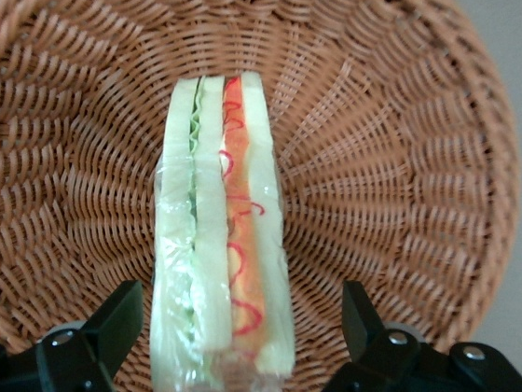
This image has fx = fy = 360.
Question: In the picture, would the basket weave at <391, 130> be moved right or left to get to the sandwich at <222, 244>?
(A) right
(B) left
Answer: B

Question: Okay, so there's the sandwich at <222, 244>. Is the basket weave at <391, 130> farther from the camera than that, or closer?
(A) farther
(B) closer
Answer: A

Question: Should the sandwich at <222, 244> go down or up in the frame in order to reach the basket weave at <391, 130>?
(A) down
(B) up
Answer: B

